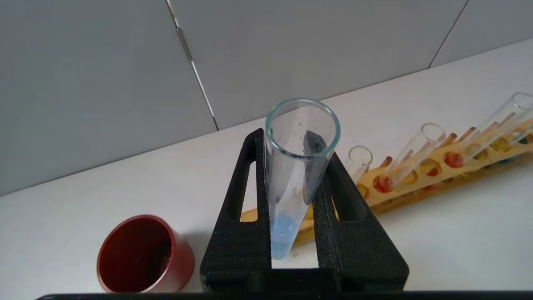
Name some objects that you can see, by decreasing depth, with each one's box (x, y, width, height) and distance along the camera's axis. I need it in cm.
1. red cup: [97, 215, 97, 78], 33.7 cm
2. wooden test tube rack: [241, 141, 292, 105], 29.9 cm

